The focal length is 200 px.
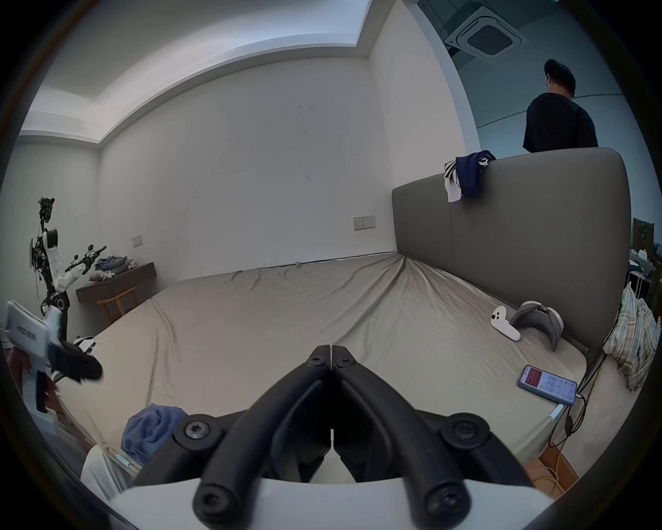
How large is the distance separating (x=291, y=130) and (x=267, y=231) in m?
0.83

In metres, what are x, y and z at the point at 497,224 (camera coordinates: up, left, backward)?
(0.140, -0.566, -0.500)

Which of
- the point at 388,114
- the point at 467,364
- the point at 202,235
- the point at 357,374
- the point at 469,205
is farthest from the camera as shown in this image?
the point at 202,235

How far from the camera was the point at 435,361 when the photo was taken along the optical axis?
382 millimetres

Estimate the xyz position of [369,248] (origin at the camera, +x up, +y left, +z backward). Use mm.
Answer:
(136, -313, -1558)

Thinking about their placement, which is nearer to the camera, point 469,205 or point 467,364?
point 467,364

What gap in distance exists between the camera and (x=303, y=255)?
1.52 m

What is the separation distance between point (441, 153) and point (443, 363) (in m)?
0.97

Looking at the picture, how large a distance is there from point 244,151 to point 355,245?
3.831ft

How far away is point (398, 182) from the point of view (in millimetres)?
1374

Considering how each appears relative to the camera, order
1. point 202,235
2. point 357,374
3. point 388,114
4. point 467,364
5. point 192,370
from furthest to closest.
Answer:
1. point 202,235
2. point 388,114
3. point 192,370
4. point 467,364
5. point 357,374

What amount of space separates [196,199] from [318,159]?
1051mm

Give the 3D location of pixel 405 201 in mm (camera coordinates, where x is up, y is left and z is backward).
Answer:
(427, -500, -1201)

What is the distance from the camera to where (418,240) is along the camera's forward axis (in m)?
1.13

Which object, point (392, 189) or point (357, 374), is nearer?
point (357, 374)

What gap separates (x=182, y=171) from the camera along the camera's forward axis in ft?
4.04

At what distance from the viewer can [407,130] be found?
104.1cm

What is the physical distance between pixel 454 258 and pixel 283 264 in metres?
1.20

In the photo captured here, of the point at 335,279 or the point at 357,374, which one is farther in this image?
the point at 335,279

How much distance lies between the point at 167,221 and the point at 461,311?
2118 millimetres

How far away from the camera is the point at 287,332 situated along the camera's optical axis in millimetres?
608

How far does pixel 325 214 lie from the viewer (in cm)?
146.1

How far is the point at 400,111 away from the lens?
1033 millimetres
